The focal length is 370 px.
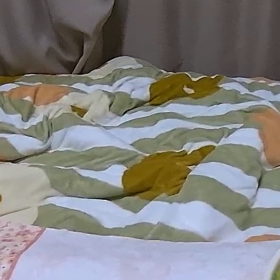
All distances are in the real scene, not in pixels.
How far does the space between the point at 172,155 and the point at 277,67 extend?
733 mm

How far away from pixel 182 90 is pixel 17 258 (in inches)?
34.45

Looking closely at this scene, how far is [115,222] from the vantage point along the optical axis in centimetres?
69.1

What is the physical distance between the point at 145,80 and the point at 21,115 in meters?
0.41

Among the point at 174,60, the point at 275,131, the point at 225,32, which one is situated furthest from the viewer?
the point at 174,60

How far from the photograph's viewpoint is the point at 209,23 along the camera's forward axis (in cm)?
132.0

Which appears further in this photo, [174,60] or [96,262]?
[174,60]

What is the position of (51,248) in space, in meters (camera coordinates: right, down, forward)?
(-0.102, 0.116, 0.397)

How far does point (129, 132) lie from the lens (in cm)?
96.1

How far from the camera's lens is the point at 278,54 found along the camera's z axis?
4.300 feet

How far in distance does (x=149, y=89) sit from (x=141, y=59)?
1.017 ft

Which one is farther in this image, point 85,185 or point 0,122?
point 0,122

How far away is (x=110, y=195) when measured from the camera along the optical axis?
754mm

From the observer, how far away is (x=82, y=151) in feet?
2.90

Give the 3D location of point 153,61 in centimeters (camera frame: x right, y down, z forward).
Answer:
(4.4, -30.2, 142.4)

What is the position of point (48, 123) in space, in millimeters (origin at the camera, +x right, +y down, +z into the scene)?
(-244, -50, 978)

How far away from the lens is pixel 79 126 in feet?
3.08

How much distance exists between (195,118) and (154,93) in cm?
19.5

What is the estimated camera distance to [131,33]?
53.60 inches

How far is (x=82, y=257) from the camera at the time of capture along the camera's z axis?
0.38m

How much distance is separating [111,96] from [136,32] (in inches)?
14.70

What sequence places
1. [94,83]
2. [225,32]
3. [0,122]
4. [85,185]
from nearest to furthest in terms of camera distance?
[85,185]
[0,122]
[94,83]
[225,32]

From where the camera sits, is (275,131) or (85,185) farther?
(275,131)
